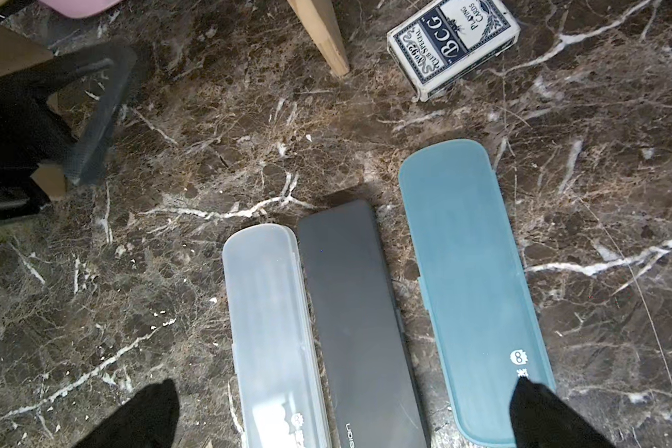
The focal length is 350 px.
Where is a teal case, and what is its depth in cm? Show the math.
Location: (473, 284)
Endpoints: (426, 308), (525, 282)
Span in pixels = √((525 − 426)² + (308 − 282)²) = 102 px
Real span ≈ 7.6 cm
Distance from the camera = focal length × real span / span in pixels = 350 × 7.6 / 102 = 26.1 cm
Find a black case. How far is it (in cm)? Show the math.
Location: (349, 284)
Endpoints: (320, 348), (401, 331)
Span in pixels = √((401 − 320)² + (348 − 331)²) = 83 px
Real span ≈ 7.1 cm
Distance from the camera = focal length × real span / span in pixels = 350 × 7.1 / 83 = 29.9 cm
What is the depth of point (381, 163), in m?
0.322
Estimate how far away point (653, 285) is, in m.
0.249
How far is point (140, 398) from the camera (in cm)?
8.3
